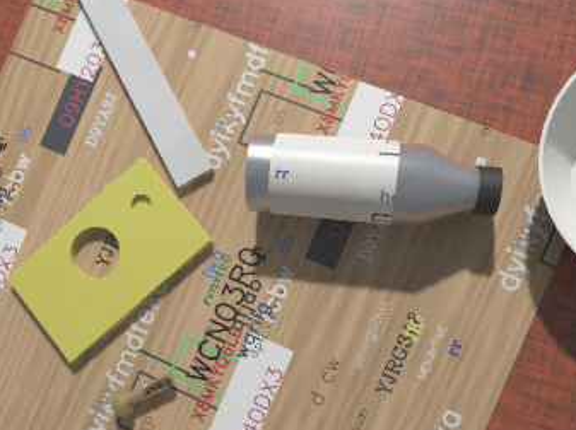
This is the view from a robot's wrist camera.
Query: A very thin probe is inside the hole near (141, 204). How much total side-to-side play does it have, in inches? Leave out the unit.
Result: 0.6
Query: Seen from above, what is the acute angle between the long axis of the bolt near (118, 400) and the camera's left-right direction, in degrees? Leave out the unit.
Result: 26
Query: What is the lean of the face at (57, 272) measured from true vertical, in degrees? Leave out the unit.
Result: 90
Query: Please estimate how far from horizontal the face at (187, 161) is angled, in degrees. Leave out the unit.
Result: 0
